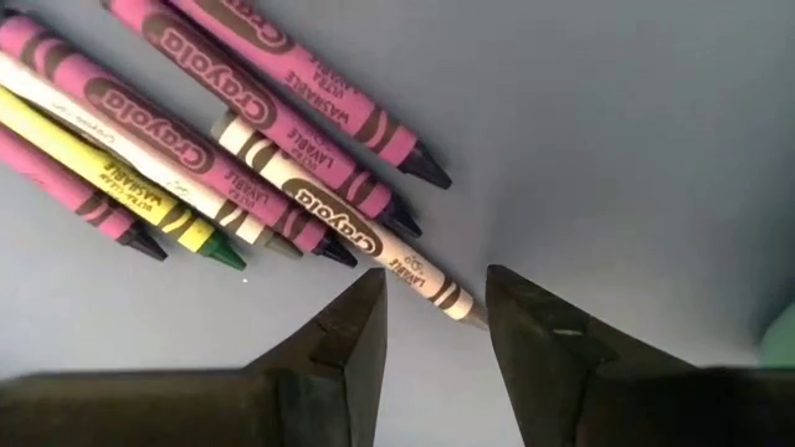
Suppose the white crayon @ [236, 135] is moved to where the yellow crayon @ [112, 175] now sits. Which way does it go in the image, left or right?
left
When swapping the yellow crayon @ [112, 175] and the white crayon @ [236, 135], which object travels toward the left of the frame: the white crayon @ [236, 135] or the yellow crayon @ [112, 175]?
the white crayon
